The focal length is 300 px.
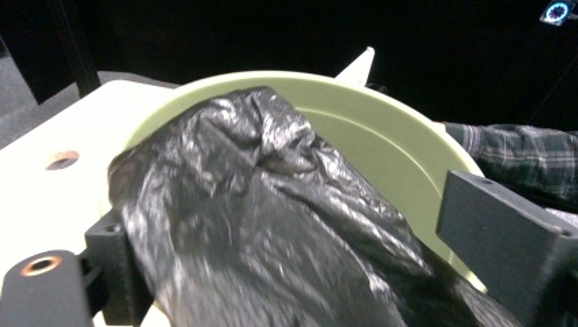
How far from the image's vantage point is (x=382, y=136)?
9.73 inches

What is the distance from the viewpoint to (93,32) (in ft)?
4.842

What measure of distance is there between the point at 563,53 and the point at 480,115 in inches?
13.62

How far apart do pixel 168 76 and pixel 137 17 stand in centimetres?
30.5

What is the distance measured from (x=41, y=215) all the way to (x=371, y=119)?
1.281 ft

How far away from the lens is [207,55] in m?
1.443

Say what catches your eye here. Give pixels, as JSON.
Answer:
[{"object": "bag", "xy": [273, 225]}]

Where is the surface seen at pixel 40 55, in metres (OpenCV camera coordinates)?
(-1.103, -0.481, 1.301)

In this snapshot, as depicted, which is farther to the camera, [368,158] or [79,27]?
[79,27]

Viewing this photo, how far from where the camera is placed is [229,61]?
4.730ft

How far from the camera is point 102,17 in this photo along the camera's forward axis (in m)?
1.419

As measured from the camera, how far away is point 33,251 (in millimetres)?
315

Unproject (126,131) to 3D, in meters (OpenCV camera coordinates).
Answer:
(-0.095, -0.019, 0.172)

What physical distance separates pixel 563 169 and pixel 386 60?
949 millimetres

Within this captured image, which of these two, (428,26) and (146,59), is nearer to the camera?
(428,26)

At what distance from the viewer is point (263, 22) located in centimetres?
128.8

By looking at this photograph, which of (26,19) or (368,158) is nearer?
(368,158)

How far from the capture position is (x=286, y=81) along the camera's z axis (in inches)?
9.91
